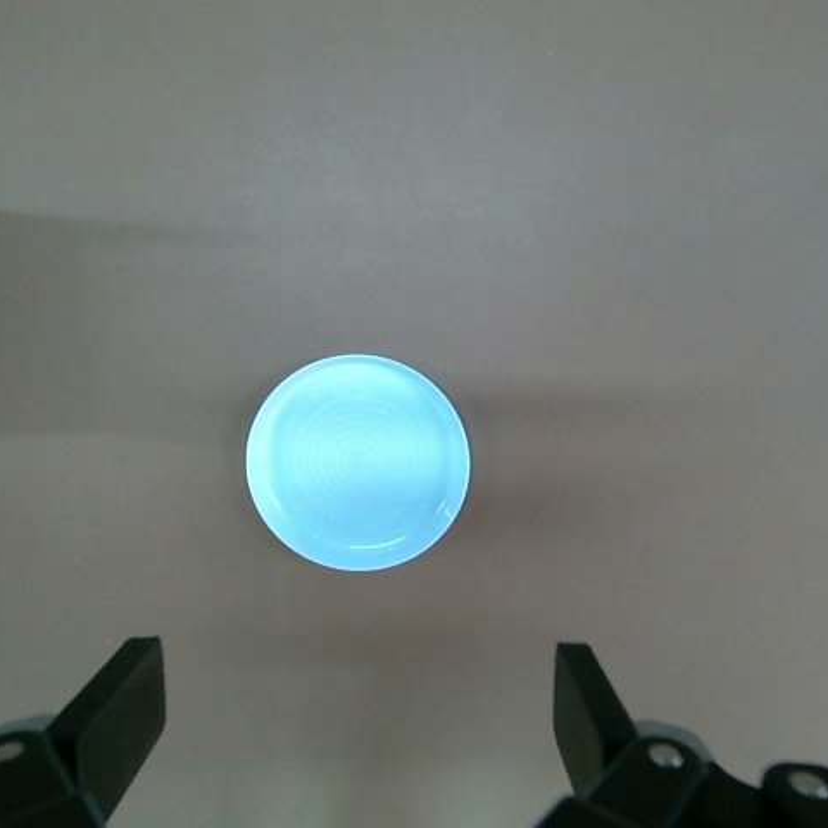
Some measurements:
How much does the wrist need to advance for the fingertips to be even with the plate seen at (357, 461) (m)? 0.399 meters more.
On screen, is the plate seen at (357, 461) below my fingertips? No.
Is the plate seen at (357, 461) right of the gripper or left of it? Pretty sure it's left.
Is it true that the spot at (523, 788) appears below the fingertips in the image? Yes.
